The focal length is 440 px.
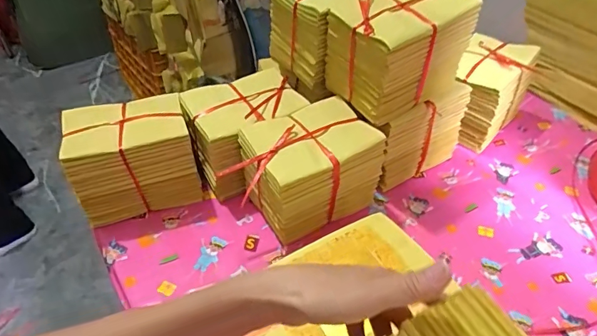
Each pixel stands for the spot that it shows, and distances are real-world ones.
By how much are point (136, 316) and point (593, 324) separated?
51.8 cm

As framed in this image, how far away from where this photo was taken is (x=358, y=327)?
0.344 metres

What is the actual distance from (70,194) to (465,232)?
160.3cm

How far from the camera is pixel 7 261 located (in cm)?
149.1

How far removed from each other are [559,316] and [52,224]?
169.4cm

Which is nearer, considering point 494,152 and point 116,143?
point 116,143

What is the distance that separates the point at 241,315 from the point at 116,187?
14.92 inches

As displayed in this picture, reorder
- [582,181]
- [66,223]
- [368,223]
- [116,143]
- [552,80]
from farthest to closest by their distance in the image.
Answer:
[66,223]
[552,80]
[582,181]
[116,143]
[368,223]

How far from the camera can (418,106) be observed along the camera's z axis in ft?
2.047

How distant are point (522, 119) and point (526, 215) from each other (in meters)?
0.250

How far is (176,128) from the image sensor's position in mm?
629

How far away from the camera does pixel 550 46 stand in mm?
807

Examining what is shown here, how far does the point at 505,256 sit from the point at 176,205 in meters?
0.476

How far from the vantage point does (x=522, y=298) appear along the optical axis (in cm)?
54.5

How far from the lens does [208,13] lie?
1.395 meters

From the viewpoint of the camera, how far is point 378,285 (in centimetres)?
27.9

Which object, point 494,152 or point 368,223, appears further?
point 494,152

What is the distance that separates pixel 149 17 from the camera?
64.42 inches

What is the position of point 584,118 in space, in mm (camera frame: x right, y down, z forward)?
(542, -93, 826)

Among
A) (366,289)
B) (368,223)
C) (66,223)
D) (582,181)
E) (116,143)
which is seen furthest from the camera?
(66,223)

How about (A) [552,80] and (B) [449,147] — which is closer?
(B) [449,147]

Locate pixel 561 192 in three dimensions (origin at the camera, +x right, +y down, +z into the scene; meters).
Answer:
(0.413, 0.039, 0.686)

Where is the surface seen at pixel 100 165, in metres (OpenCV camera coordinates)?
(-0.258, -0.004, 0.568)
